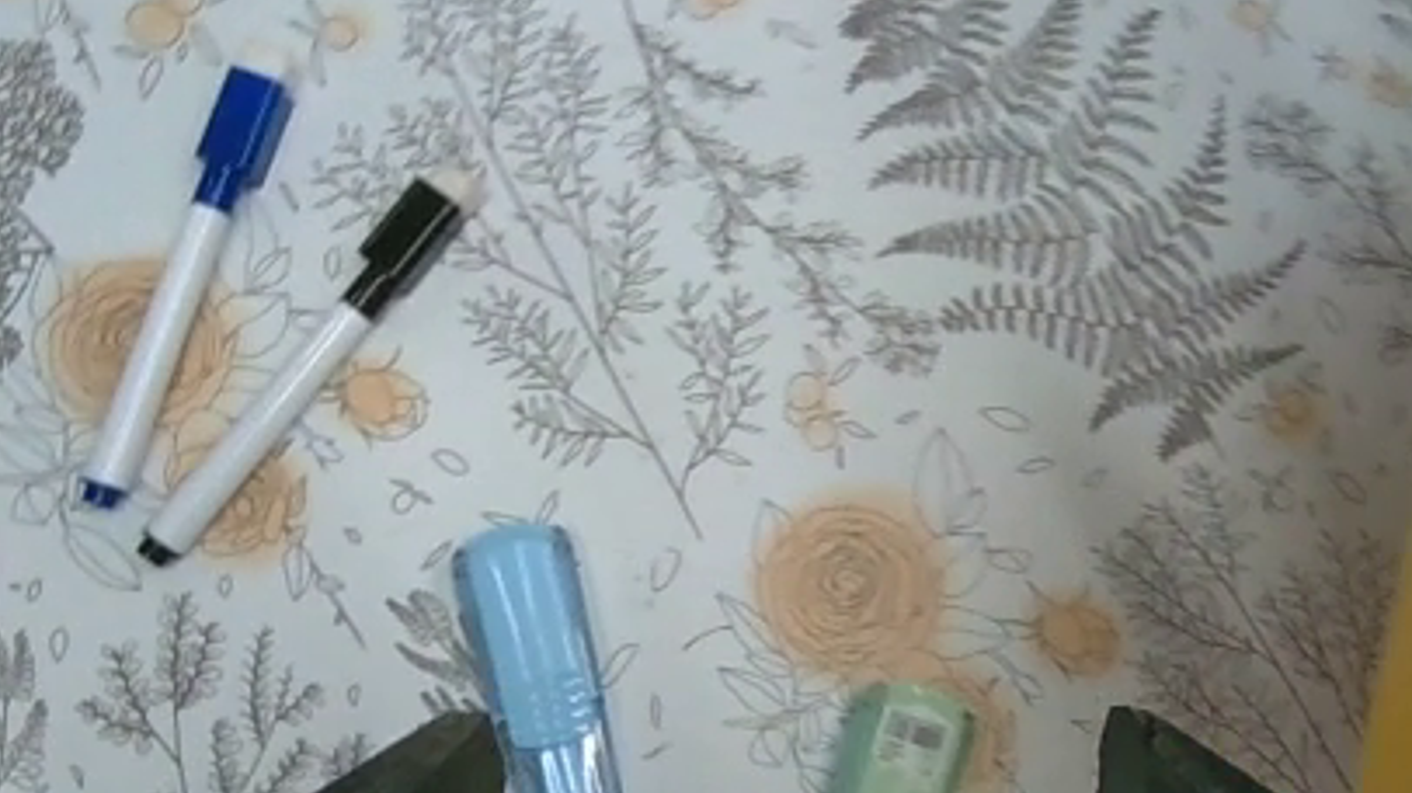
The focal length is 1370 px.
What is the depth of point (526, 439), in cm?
31.7
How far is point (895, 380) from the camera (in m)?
0.332
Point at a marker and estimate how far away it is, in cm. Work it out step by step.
Location: (255, 102)
Opposite edges: (100, 505), (274, 50)
Apparent size = sqrt((274 - 100)^2 + (505 - 50)^2) = 487 px
True size ≈ 11.5 cm
Depth = focal length * true size / apparent size = 1370 * 11.5 / 487 = 32.4 cm
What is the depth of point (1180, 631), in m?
0.333
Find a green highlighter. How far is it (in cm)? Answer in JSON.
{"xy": [902, 753], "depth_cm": 30.5}
